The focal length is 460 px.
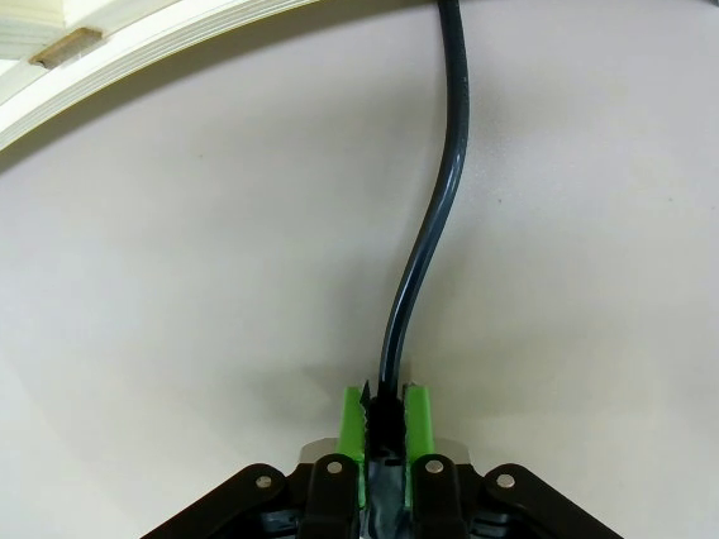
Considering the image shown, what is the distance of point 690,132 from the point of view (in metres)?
0.124

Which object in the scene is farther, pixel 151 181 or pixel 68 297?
pixel 68 297

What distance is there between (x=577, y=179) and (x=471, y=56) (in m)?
0.052

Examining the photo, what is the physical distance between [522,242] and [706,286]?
7.6 cm

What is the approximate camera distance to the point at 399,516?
0.440 ft

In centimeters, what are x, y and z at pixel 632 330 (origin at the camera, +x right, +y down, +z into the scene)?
(9.8, 2.1, 14.4)

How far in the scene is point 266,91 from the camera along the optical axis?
146mm

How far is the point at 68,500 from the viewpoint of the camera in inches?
8.79

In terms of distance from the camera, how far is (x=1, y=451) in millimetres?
228

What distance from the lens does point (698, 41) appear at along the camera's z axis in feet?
0.377

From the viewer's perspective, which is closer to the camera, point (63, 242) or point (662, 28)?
point (662, 28)

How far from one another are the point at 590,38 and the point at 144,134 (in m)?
0.161

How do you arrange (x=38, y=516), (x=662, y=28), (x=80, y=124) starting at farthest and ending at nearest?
1. (x=38, y=516)
2. (x=80, y=124)
3. (x=662, y=28)

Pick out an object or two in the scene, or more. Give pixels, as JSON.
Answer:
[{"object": "thin black cable", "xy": [434, 216]}]

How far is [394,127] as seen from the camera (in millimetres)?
142

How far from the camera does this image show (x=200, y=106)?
0.494 ft

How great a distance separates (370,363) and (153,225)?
0.098 metres

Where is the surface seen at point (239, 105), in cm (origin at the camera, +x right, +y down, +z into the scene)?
(-4.1, -5.7, 14.8)
